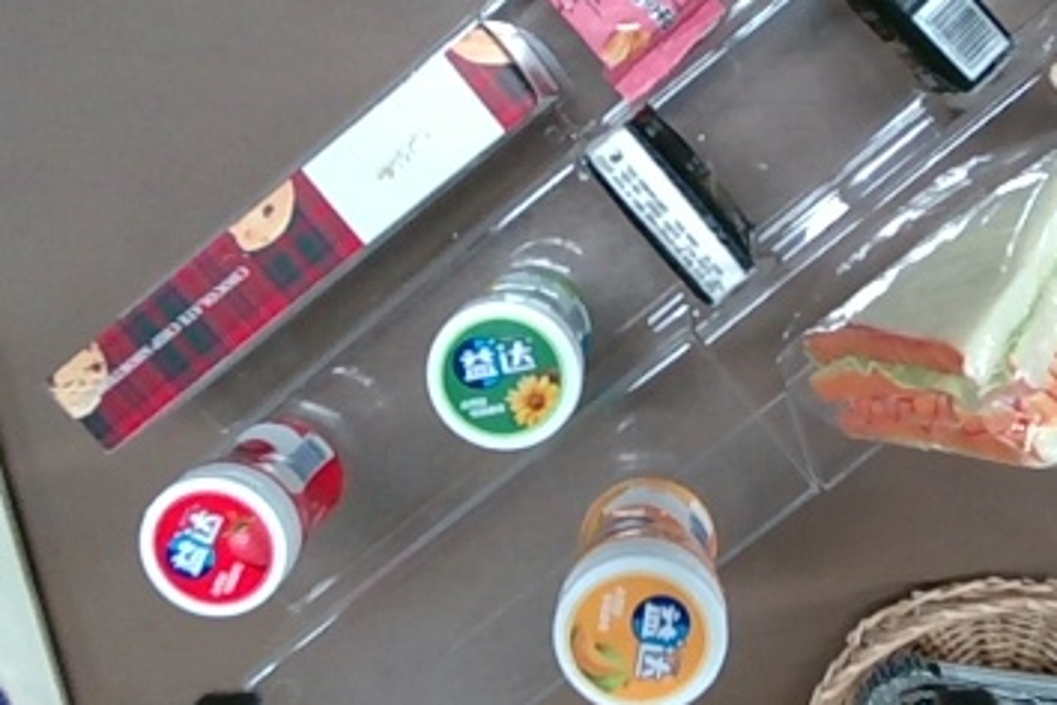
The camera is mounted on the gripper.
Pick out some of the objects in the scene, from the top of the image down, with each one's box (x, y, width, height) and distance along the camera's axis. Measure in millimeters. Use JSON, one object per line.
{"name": "red plaid cookie box", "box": [48, 24, 510, 424], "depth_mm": 449}
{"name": "black snack packet", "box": [588, 108, 164, 197], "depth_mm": 422}

